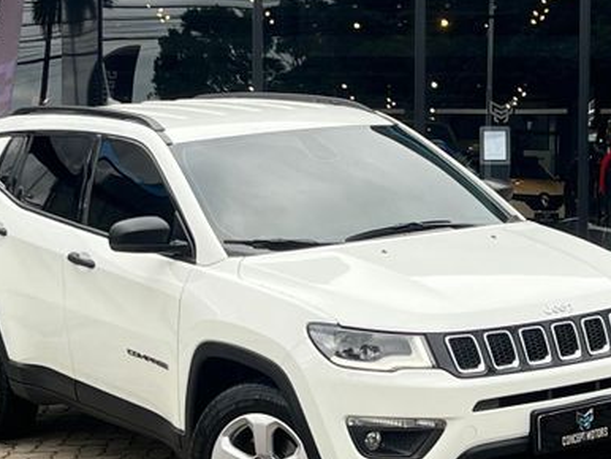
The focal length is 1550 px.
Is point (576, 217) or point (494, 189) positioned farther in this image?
point (576, 217)

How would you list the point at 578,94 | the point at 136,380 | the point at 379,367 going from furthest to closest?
the point at 578,94
the point at 136,380
the point at 379,367

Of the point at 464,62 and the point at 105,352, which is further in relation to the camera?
the point at 464,62

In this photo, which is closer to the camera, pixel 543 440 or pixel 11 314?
pixel 543 440

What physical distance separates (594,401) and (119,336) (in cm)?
214

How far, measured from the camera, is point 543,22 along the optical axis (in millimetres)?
15989

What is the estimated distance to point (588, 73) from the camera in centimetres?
1594

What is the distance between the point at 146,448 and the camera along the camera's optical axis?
807 centimetres

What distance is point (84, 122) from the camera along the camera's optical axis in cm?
758

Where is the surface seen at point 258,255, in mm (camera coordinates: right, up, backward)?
(-188, -105, -6263)

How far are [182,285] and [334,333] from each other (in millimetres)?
924

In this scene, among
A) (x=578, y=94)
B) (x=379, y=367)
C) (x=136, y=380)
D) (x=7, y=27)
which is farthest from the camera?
(x=578, y=94)

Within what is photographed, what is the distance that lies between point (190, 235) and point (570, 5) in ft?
34.0

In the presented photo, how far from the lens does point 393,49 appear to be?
16.1 m

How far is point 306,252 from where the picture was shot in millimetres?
6296

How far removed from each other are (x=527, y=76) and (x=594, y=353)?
1041cm

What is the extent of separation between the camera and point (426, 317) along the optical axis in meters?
5.59

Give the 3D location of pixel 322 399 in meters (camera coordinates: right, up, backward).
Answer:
(0.06, -0.62, -5.62)

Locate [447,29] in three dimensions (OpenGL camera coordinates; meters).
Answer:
(1.46, 2.07, -16.05)

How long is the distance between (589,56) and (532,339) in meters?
10.7

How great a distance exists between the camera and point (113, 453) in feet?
26.1

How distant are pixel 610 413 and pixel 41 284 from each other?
9.51ft

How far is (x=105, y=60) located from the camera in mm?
16194
